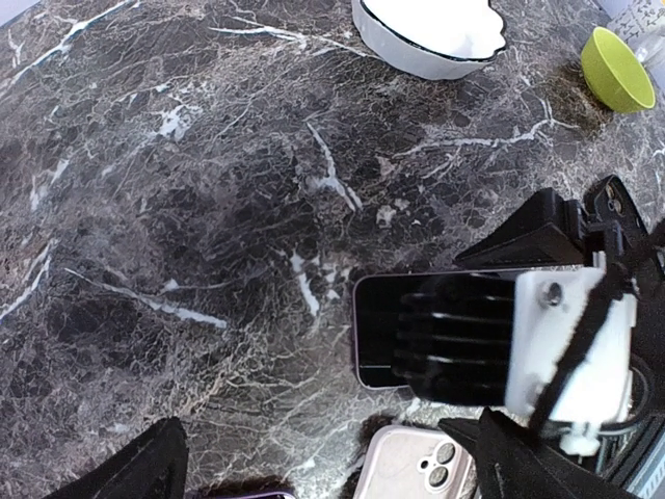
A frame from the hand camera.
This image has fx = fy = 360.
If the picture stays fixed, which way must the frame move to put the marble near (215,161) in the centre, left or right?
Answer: Left
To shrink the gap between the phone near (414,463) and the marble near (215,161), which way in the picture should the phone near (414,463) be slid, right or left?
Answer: Left
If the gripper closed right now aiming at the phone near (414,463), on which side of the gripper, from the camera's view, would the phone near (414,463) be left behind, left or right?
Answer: Right
